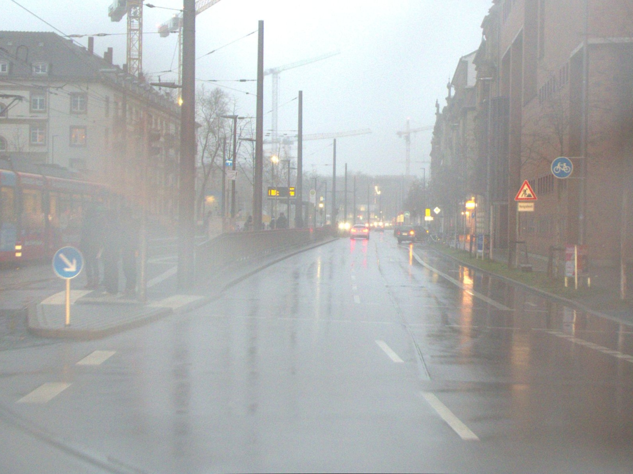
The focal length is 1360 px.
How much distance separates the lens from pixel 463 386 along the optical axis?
161 feet

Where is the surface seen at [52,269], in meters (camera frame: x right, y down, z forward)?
(-3.43, 0.42, 17.64)

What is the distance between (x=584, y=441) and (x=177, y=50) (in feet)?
76.4

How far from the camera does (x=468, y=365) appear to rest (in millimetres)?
49131

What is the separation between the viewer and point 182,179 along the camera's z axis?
58.4 ft

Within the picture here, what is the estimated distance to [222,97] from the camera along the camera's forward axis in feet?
58.8

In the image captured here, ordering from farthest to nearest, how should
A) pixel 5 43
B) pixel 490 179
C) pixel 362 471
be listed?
1. pixel 490 179
2. pixel 5 43
3. pixel 362 471

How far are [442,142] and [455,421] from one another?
127ft

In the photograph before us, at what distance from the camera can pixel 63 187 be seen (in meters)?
17.6

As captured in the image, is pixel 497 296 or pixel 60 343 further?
pixel 497 296

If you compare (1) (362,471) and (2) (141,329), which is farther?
(2) (141,329)

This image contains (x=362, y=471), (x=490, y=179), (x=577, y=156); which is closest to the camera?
(x=362, y=471)

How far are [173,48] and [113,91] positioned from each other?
96 centimetres

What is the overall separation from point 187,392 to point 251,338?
1095mm

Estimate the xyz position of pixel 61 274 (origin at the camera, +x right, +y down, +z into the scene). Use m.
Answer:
(-3.31, 0.49, 17.66)

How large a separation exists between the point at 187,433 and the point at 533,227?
32.8m

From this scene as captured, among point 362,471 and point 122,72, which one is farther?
point 122,72

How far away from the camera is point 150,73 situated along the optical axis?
17.6 meters

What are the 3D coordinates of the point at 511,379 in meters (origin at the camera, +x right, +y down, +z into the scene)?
(7.04, 5.14, 48.97)

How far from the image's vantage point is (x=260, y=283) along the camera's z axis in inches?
706

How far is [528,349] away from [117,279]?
33172mm

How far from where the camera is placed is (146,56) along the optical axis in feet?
57.6

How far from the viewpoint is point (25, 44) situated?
1754 centimetres
